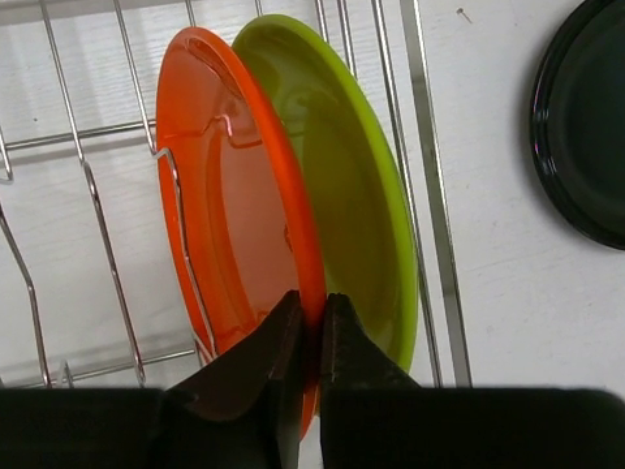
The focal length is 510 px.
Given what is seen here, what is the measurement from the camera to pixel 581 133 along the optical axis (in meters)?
0.282

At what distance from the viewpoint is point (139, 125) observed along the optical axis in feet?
0.840

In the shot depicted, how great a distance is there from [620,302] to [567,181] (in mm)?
92

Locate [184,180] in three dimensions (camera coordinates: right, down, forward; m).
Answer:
(-0.055, -0.023, 0.224)

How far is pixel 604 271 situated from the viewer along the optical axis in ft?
0.990

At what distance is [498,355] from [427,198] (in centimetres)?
10.5

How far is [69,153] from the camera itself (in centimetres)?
25.5

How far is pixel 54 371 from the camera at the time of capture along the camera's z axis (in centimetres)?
26.8

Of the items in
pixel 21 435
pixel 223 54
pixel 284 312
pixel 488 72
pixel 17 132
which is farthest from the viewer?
pixel 488 72

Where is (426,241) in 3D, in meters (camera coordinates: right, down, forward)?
(0.064, 0.004, 0.285)

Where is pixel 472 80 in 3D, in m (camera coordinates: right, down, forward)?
(0.087, -0.084, 0.276)

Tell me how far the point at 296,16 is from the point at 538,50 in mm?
135

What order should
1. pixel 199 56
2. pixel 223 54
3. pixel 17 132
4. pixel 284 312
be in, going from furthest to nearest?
pixel 17 132 > pixel 199 56 > pixel 223 54 > pixel 284 312

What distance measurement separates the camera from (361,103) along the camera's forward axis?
135mm

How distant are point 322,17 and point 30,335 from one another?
0.219 meters

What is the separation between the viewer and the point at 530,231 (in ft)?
0.958

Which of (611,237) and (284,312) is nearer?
(284,312)

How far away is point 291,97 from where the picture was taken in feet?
0.544

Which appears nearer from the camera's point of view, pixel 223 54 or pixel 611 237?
pixel 223 54

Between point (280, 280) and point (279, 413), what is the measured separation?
0.089 metres

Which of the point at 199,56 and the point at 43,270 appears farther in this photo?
the point at 43,270

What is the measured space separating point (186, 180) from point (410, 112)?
126 millimetres

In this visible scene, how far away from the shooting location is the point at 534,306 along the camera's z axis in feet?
0.980
